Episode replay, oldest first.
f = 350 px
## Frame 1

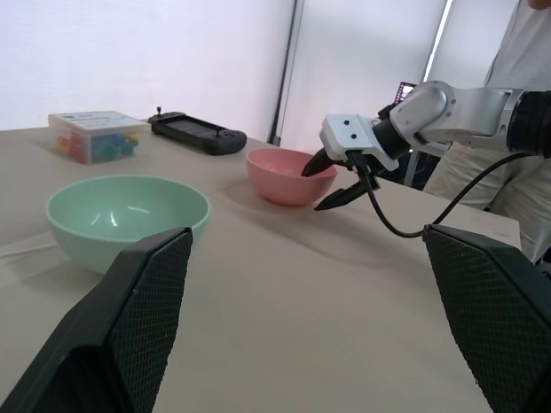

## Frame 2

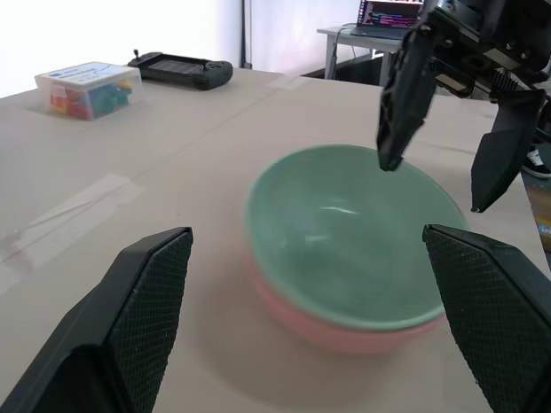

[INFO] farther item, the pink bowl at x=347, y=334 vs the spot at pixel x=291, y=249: the spot at pixel x=291, y=249
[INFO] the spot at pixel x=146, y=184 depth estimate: 37.4 centimeters
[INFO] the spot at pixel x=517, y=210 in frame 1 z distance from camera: 99.2 centimeters
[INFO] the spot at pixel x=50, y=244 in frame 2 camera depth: 29.3 centimeters
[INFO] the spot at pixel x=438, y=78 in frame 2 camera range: 21.6 centimeters
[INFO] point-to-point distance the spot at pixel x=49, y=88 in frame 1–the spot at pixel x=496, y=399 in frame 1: 96.1 centimeters
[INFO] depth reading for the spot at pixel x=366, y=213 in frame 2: 26.4 centimeters
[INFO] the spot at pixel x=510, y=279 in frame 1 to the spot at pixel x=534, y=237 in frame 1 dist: 115.4 centimeters
